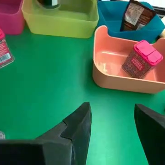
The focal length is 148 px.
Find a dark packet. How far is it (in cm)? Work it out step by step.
Location: (137, 13)
Edges: (123, 14), (147, 23)
Span in the image = sqrt((147 - 123)**2 + (23 - 14)**2) = 26 px
True span ~ 7.3 cm
Distance = focal length * true span / span in the image = 148 * 7.3 / 26 = 41.6 cm
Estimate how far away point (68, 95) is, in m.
0.336
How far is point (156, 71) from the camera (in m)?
0.416
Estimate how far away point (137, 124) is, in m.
0.100
